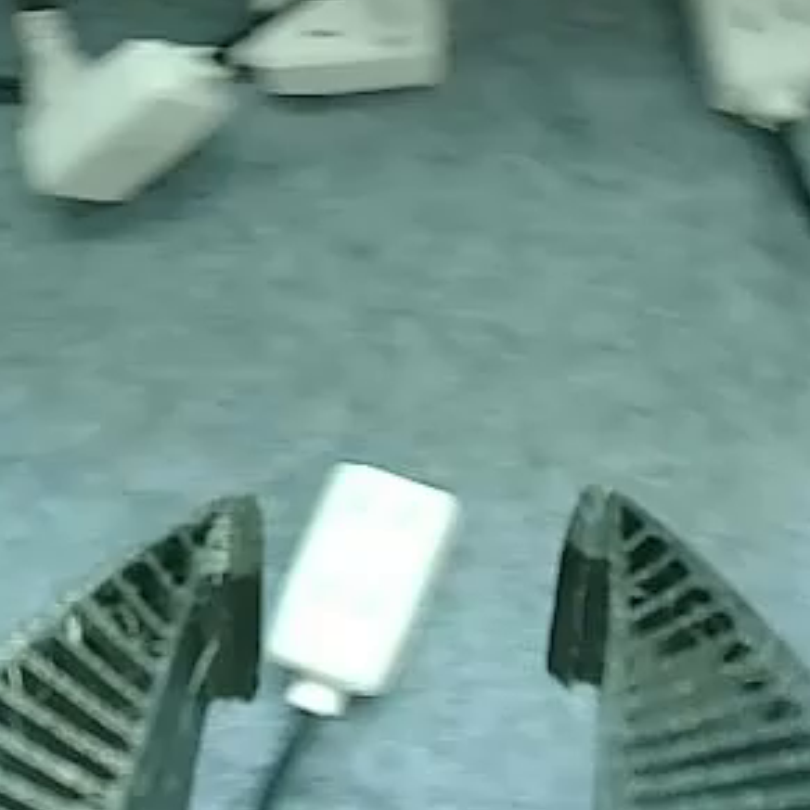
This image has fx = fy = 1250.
estimated width of the white outlet socket (inches)	1.3
the white block at (352, 43) → the angled plug at (115, 115) length (inches)	2.7
longest side of the white outlet socket (inches)	2.4
the white block or the white outlet socket farther away	white block
